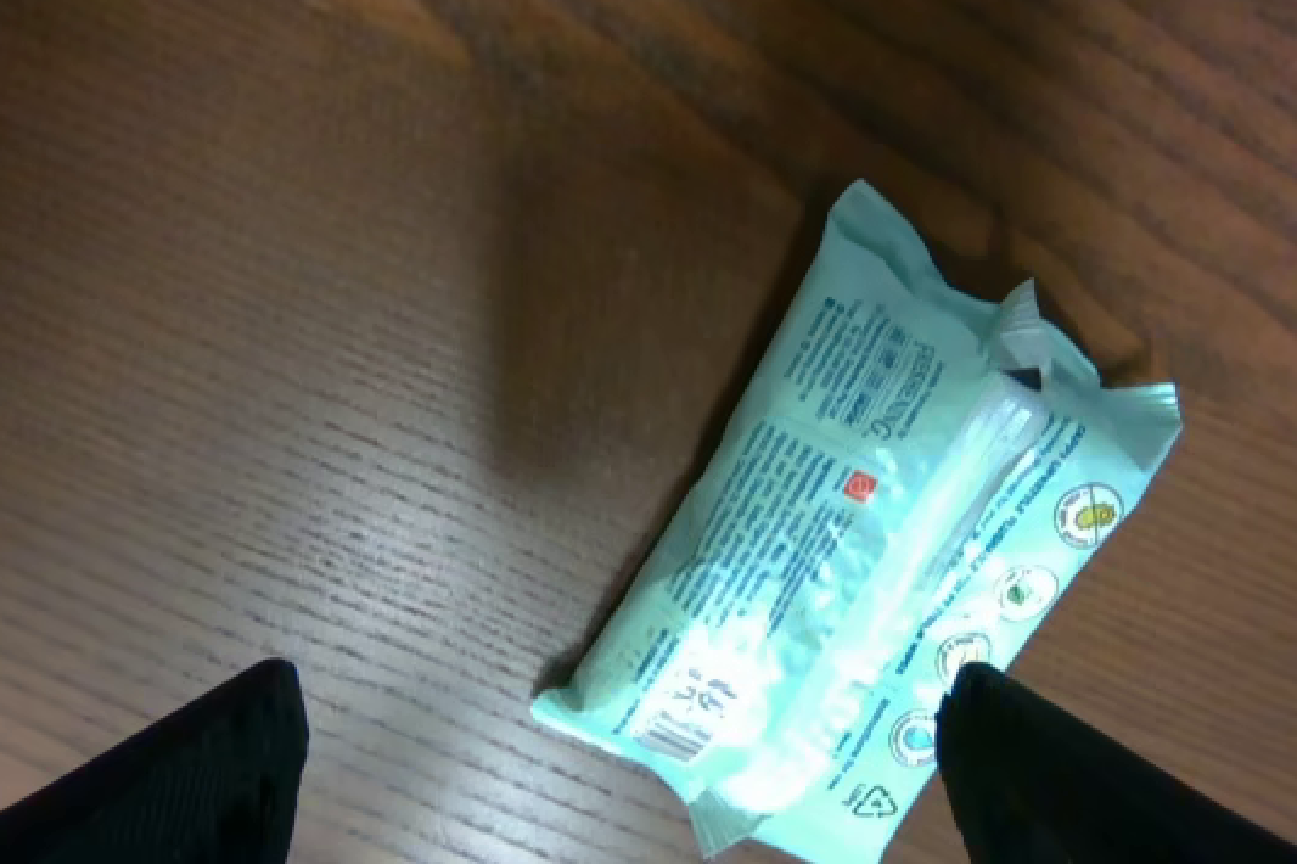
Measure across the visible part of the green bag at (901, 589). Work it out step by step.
Physical size ≈ 7.3 cm
Edges: (706, 471), (1013, 656)
Apparent size = √((1013 − 706)² + (656 − 471)²) = 358 px
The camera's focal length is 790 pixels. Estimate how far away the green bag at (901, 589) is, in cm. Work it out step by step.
Distance from the camera = focal length × physical size ÷ apparent size = 790 × 7.3 ÷ 358 = 16.1 cm
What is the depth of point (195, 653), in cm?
17.8
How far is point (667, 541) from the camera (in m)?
0.165
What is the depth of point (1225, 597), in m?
0.183
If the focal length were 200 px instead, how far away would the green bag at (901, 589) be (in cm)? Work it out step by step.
Distance from the camera = focal length × physical size ÷ apparent size = 200 × 7.3 ÷ 358 = 4.1 cm
